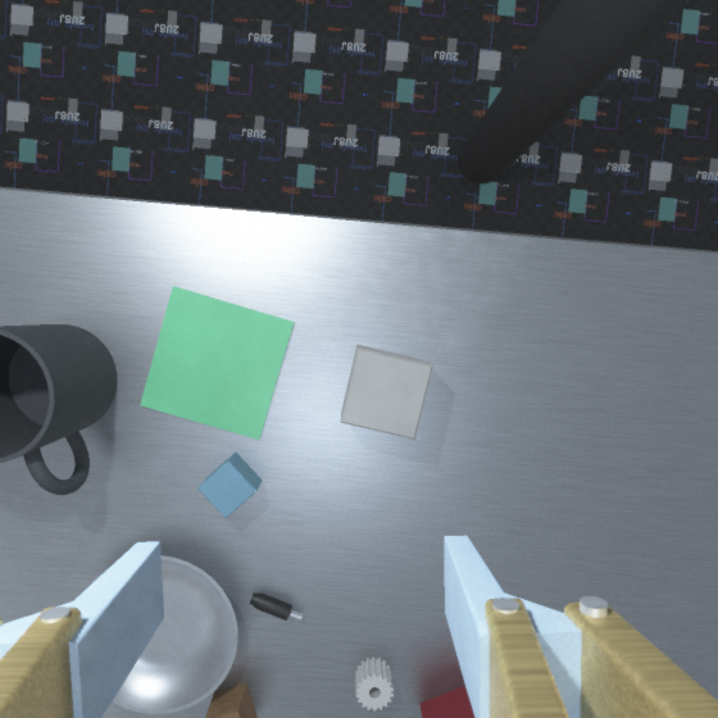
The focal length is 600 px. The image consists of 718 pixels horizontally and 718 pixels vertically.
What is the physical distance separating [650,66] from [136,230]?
110.6 centimetres

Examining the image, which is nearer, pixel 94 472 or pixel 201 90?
pixel 94 472

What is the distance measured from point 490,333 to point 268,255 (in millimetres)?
179

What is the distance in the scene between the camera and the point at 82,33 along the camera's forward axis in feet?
3.687

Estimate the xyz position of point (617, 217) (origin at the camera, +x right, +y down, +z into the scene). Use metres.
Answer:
(0.503, -0.276, 1.165)

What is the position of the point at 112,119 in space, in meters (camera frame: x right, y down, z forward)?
(-0.468, -0.454, 1.136)

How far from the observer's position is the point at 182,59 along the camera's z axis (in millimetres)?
1130

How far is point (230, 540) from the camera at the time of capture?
46.8 cm

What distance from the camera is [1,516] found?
0.464m

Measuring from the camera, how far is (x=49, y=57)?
112.6cm

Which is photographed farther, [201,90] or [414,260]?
[201,90]

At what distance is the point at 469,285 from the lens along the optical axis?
1.497ft

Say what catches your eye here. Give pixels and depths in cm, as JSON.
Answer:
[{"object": "tile", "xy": [217, 363], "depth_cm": 45.4}, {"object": "gear", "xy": [373, 684], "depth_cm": 45.4}, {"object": "plug", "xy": [275, 607], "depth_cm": 46.1}, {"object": "bowl", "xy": [183, 644], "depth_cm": 47.0}, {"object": "mug", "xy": [71, 395], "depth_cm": 38.1}, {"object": "cube", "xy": [230, 485], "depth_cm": 43.4}]

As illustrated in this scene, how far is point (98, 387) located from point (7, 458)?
0.078 metres

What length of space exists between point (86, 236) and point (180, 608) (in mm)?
294

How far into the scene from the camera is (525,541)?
1.548ft

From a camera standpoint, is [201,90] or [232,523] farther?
[201,90]

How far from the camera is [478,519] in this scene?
0.470 meters
